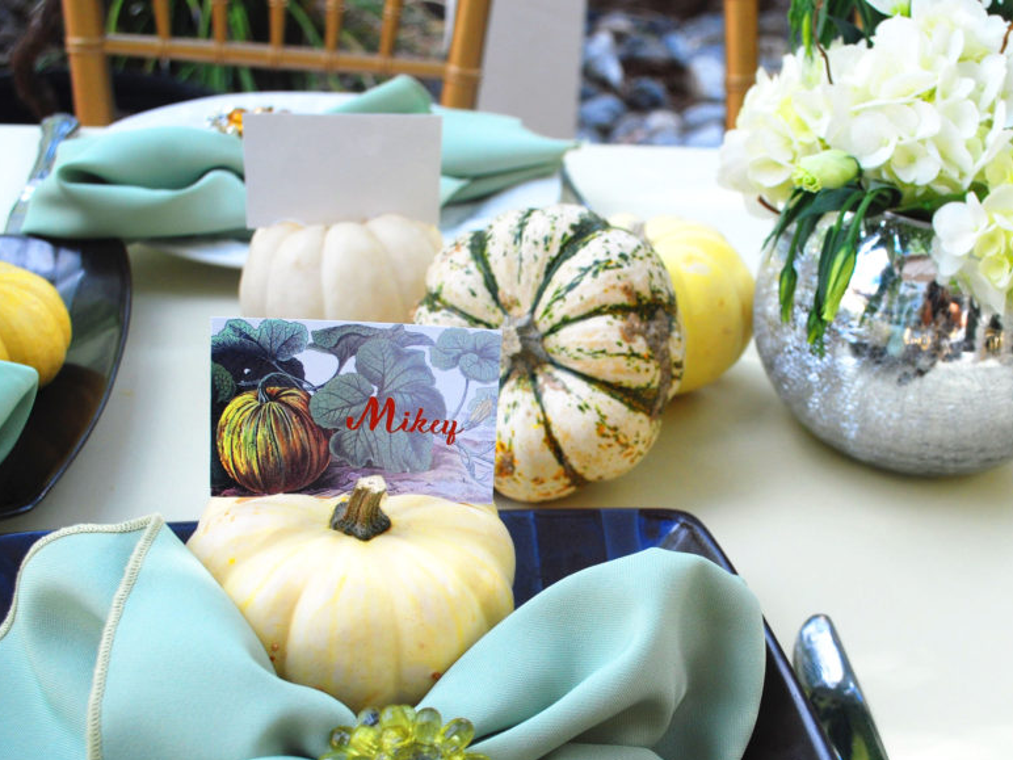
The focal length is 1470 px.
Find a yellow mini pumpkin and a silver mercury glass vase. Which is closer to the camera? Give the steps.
Yellow mini pumpkin: pixel (360, 583), depth ≈ 44.3 cm
Silver mercury glass vase: pixel (912, 360), depth ≈ 56.0 cm
Depths: 44.3 < 56.0
Closer to the camera: yellow mini pumpkin
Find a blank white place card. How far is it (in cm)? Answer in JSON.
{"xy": [341, 167], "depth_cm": 65.8}
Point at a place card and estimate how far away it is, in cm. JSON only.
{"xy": [353, 407], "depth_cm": 47.0}
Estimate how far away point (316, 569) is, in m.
0.45
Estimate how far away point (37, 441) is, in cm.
56.1
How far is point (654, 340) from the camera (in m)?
0.57
